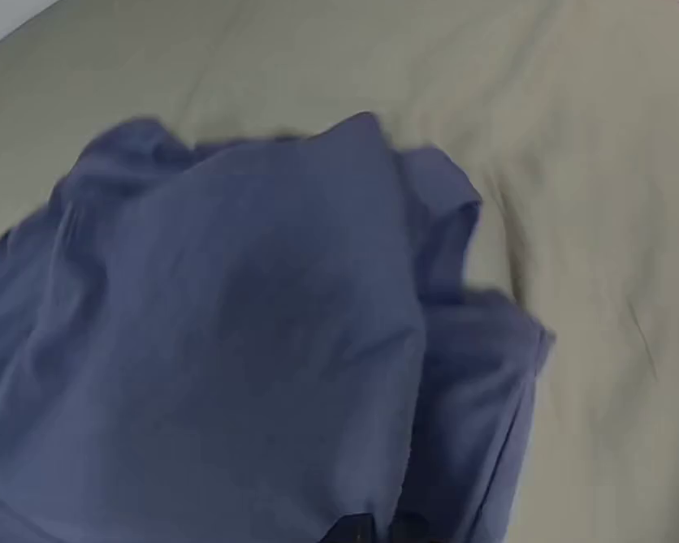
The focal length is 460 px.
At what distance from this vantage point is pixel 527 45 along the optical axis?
0.934ft

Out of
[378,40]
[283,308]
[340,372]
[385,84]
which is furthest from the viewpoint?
[378,40]

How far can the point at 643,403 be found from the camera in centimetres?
15.8

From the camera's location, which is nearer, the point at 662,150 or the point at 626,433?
the point at 626,433

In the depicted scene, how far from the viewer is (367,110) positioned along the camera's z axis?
278mm

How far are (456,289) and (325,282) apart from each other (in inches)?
2.34

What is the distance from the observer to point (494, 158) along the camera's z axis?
238 mm

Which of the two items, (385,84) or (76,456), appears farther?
(385,84)

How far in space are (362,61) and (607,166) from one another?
0.181 metres

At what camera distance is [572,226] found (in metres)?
0.207

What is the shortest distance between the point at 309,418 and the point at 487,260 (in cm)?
10.9

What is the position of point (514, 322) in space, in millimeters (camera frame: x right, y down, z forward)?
(73, 21, 183)

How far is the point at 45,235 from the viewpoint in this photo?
280 millimetres

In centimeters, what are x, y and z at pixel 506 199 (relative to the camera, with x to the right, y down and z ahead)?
(8.4, -3.8, 22.3)

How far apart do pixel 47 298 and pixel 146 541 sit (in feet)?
0.507

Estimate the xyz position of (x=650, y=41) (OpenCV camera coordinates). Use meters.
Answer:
(0.228, -0.184, 0.270)

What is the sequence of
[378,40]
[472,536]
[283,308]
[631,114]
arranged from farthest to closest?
[378,40] > [631,114] > [283,308] > [472,536]

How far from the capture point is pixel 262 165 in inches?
9.89

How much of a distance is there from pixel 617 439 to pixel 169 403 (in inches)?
7.93

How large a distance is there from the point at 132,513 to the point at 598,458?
0.207 m

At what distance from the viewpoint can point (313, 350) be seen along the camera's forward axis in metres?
0.199

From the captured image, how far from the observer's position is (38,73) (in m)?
0.508

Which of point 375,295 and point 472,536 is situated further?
point 375,295
